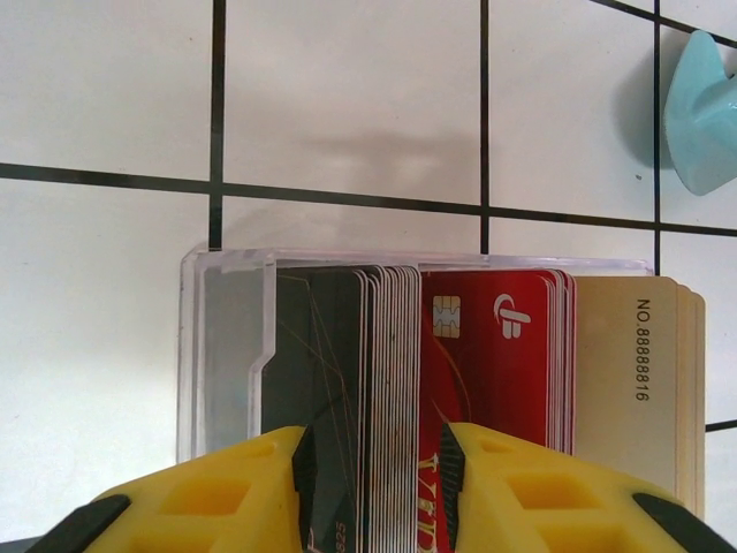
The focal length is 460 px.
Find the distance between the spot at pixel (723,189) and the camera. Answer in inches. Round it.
9 inches

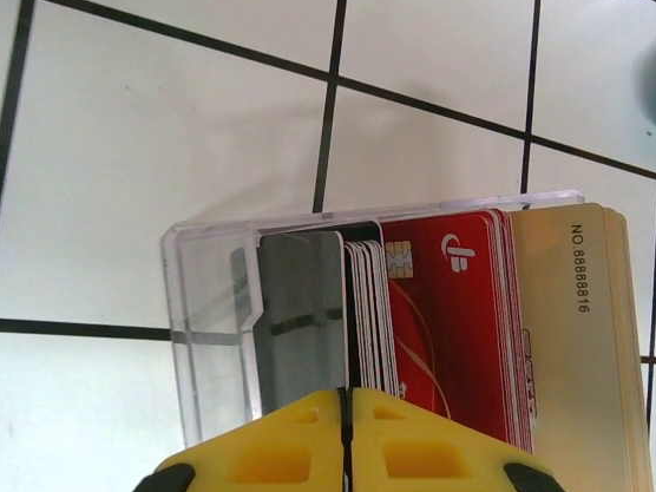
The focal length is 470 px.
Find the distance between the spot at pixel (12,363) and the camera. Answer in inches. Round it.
5 inches

